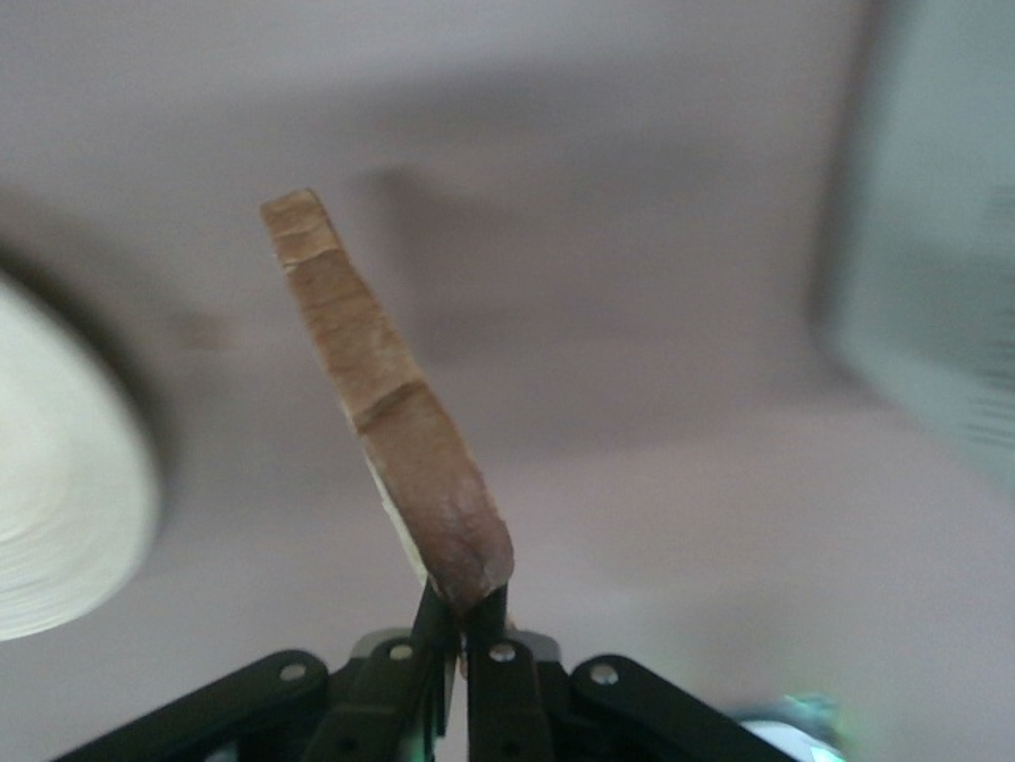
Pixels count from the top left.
Input: For the bread, is its width over 3 centimeters?
A. No B. Yes
Output: A
Input: Distance of the bread from the lens?
A. 24.2 centimeters B. 12.9 centimeters C. 84.9 centimeters D. 45.3 centimeters
Output: B
